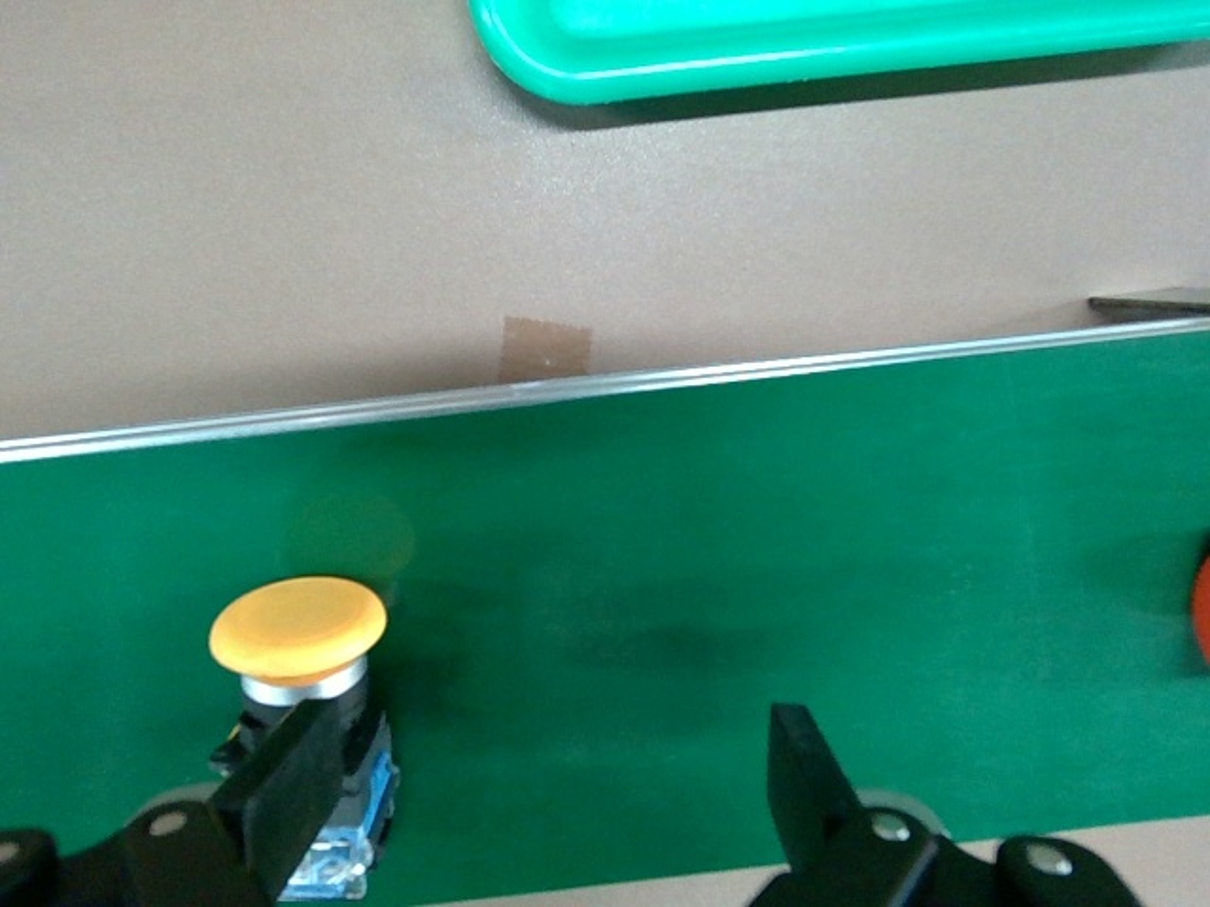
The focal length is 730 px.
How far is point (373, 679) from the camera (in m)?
0.197
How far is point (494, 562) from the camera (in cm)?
18.9
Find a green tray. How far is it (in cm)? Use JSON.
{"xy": [577, 51], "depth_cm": 20.8}
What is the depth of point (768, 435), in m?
0.184
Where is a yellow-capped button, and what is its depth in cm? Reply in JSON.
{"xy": [288, 633], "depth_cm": 17.1}
